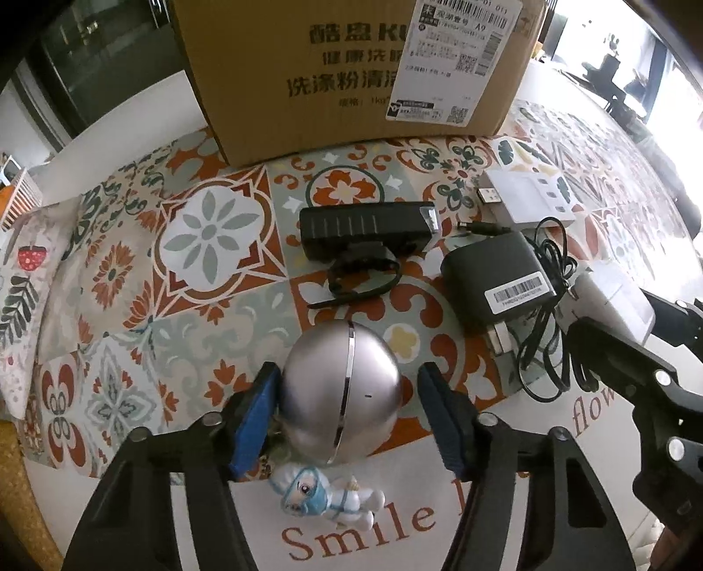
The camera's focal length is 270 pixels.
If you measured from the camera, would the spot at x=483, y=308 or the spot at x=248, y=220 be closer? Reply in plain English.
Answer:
Out of the spot at x=483, y=308 and the spot at x=248, y=220, closest to the camera is the spot at x=483, y=308.
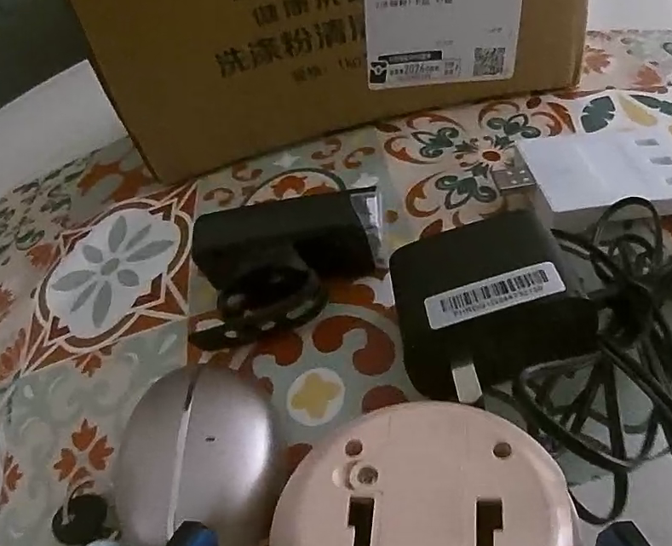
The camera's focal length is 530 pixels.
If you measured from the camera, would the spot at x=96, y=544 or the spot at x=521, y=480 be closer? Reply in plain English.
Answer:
Out of the spot at x=96, y=544 and the spot at x=521, y=480, closest to the camera is the spot at x=521, y=480.
